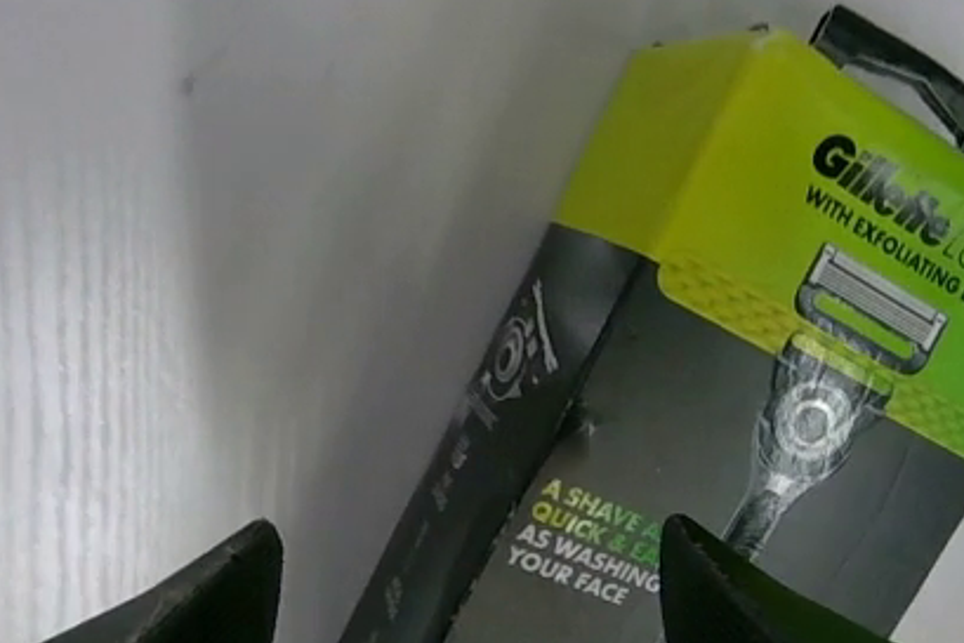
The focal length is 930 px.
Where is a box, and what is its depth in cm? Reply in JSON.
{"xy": [790, 321], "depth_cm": 17.2}
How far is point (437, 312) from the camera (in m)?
0.213
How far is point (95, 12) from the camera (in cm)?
17.9
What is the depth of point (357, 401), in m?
0.215
